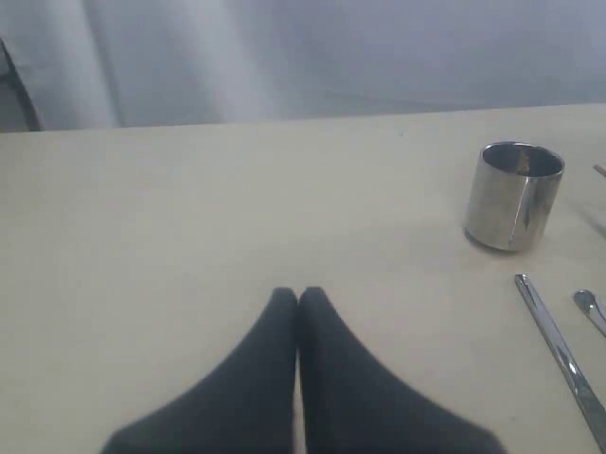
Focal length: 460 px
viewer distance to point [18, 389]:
31.1 centimeters
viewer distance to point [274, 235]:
45.3 centimeters
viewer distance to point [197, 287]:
39.3 centimeters
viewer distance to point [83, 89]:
78.9 centimeters
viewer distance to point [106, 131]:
66.1 centimeters
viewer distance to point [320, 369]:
7.6 centimeters
